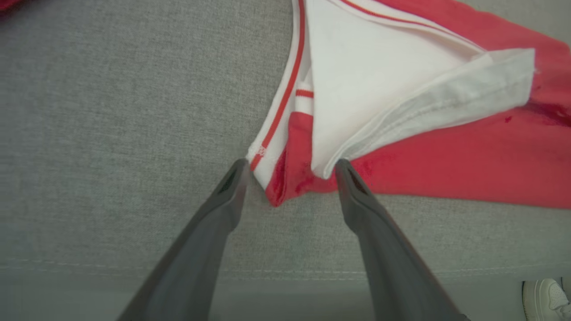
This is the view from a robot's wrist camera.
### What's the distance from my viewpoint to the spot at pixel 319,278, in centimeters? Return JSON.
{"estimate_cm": 14.0}

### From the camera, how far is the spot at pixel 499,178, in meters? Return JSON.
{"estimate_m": 0.154}

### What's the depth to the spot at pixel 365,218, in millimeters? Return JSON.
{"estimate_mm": 75}

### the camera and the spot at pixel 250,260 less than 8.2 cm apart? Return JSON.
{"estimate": false}

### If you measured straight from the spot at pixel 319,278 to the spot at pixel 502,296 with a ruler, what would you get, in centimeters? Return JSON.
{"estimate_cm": 17.4}

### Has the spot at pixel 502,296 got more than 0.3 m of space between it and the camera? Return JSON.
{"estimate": false}

